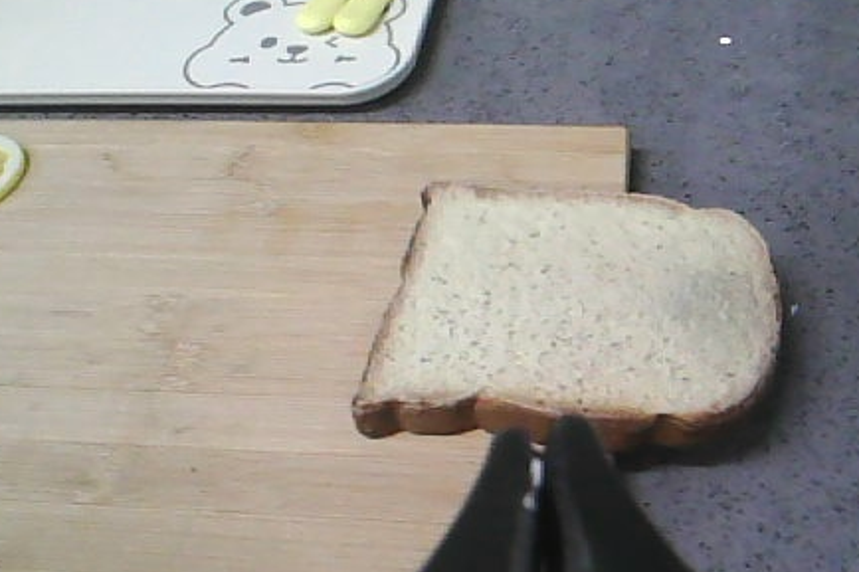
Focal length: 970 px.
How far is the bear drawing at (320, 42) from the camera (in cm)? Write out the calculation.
True span ≈ 10.2 cm
Endpoints: (211, 39), (393, 45)
Span in the image = √((393 − 211)² + (45 − 39)²) = 182 px
Distance = focal length × true span / span in the image = 970 × 10.2 / 182 = 54.4 cm
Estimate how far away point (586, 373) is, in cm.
32.0
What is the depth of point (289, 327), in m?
0.366
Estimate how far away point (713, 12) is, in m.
0.525
